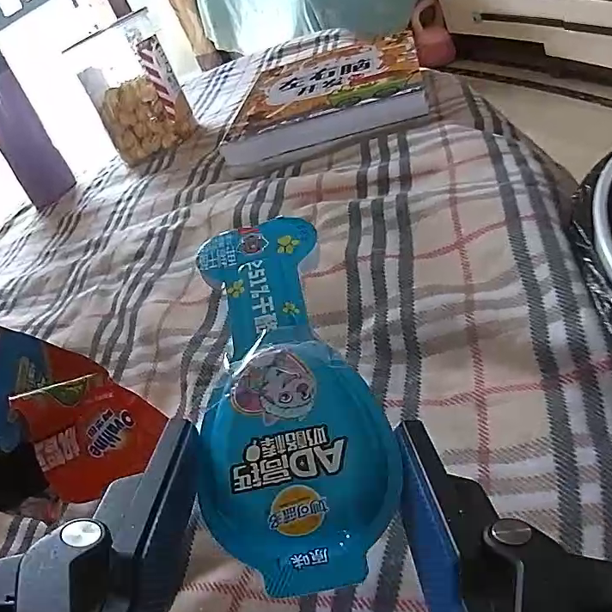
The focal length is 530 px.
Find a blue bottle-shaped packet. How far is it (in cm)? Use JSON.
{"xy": [293, 437], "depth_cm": 10.8}
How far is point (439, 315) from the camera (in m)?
0.20
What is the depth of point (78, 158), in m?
0.67
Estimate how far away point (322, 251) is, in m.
0.27
